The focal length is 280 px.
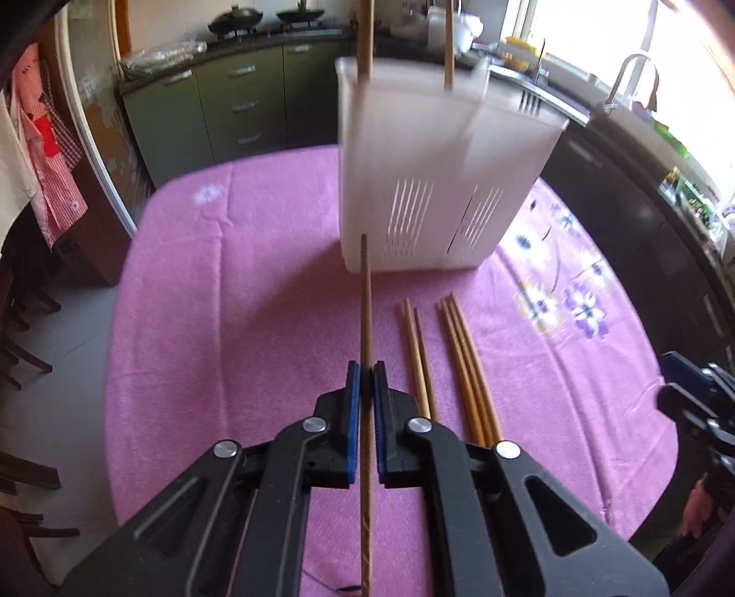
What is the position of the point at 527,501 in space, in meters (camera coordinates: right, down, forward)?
(0.037, 0.046, 0.045)

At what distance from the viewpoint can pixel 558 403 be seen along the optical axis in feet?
0.61

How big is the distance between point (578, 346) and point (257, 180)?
0.40 metres

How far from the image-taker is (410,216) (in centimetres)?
18.5

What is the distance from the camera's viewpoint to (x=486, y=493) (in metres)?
0.06

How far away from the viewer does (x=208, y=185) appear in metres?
0.30

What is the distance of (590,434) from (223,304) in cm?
34.1

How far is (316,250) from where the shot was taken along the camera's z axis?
25.0 cm

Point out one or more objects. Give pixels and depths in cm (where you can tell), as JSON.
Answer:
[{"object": "white slotted utensil holder", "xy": [432, 175], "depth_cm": 15.4}, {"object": "dark wooden chopstick", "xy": [365, 303]}]

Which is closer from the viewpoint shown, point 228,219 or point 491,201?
point 491,201

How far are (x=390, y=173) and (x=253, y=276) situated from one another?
5.73 inches

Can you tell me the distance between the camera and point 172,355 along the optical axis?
0.18m

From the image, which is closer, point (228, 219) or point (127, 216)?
point (228, 219)

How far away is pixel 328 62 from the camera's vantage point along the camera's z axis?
3.860ft

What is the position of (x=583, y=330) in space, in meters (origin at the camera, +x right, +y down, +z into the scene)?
(0.227, 0.030, 0.227)

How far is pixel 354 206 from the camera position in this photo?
173mm

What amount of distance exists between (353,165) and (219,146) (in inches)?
64.94
